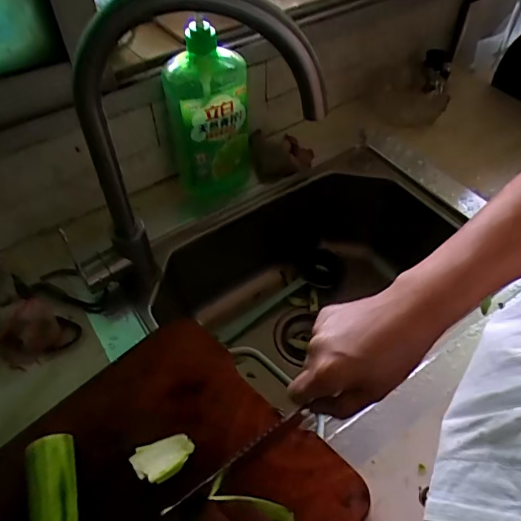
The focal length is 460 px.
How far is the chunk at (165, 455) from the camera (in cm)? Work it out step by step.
Edge pixels: (132, 466), (194, 445)
Physical span: about 6.0 cm
Span in pixels = sqrt((194 - 132)^2 + (466 - 445)^2) = 65 px
Depth = focal length * physical span / span in pixels = 460 * 6.0 / 65 = 42.5 cm
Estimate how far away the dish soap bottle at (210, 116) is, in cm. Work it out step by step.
Edge pixels: (200, 16), (205, 194)
Physical span: about 24.0 cm
Span in pixels = sqrt((205 - 200)^2 + (194 - 16)^2) = 178 px
Depth = focal length * physical span / span in pixels = 460 * 24.0 / 178 = 62.0 cm
